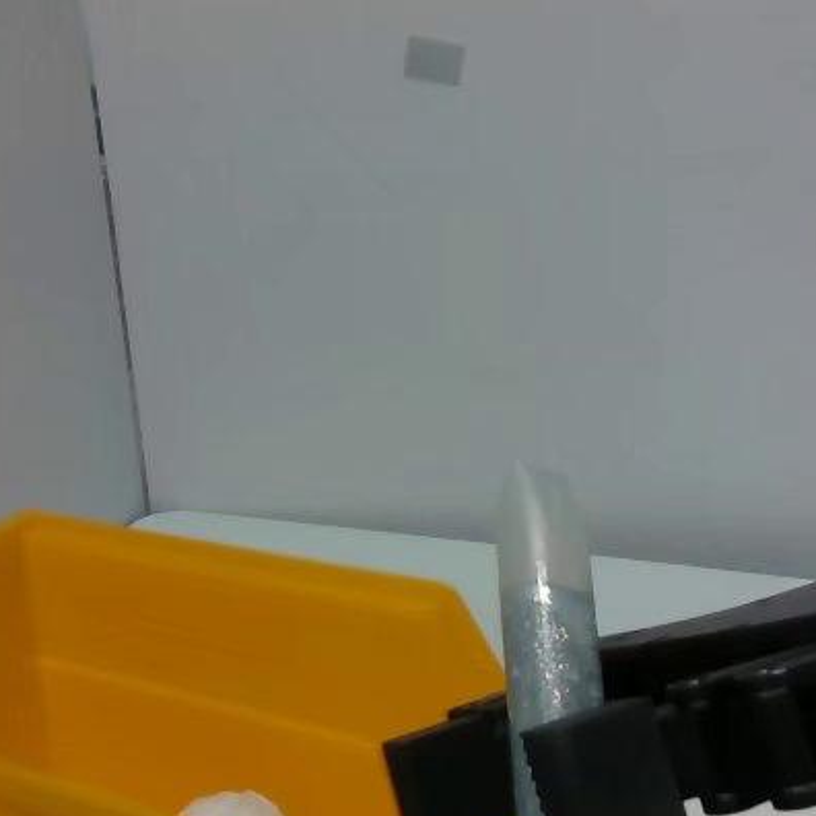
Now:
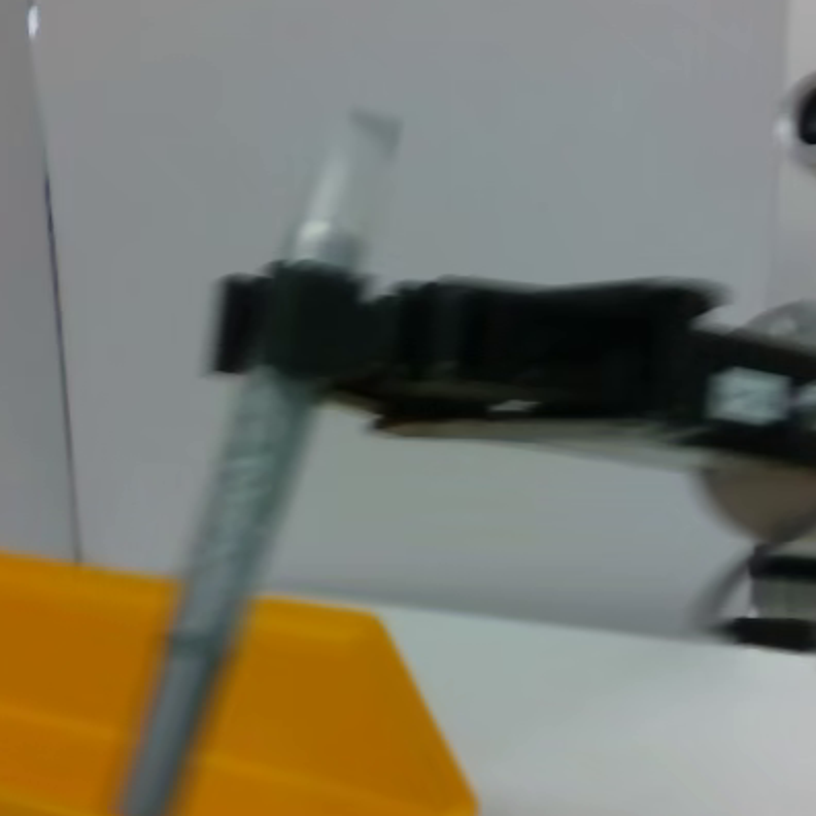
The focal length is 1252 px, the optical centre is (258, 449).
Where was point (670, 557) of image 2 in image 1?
[753, 487]
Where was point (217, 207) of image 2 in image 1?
[276, 133]
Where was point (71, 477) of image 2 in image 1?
[134, 412]
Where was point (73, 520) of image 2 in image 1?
[138, 455]
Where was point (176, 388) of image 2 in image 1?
[238, 322]
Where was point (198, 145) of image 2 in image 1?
[255, 69]
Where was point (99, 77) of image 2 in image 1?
[150, 0]
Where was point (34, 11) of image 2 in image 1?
out of view
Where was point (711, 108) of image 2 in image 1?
[802, 14]
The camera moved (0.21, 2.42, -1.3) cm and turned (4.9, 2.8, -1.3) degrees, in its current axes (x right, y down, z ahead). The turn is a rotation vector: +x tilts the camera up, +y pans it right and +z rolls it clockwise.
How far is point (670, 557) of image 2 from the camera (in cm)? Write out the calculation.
Same point in image 1: (753, 487)
Lens distortion: small
Corrected for the turn = (753, 487) rotated by (-4.9, -2.8, 1.3) degrees = (684, 604)
Disparity in y = 604 − 557 = 47 px
Pixels from centre = 604 − 449 = 155 px
Depth = (focal length × move down − pixels from centre × move ahead) / disparity = (1252 × 2.42 − 155 × (-1.3)) / 47 = (3029.84 − (-201.5)) / 47 = 3231.34 / 47 = 68.8 cm
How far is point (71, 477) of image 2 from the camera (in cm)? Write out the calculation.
Same point in image 1: (134, 412)
Lens distortion: small
Corrected for the turn = (134, 412) rotated by (-4.9, -2.8, 1.3) degrees = (71, 516)
Disparity in y = 516 − 477 = 39 px
Pixels from centre = 516 − 449 = 67 px
Depth = (focal length × move down − pixels from centre × move ahead) / disparity = (1252 × 2.42 − 67 × (-1.3)) / 39 = (3029.84 − (-87.1)) / 39 = 3116.94 / 39 = 79.9 cm
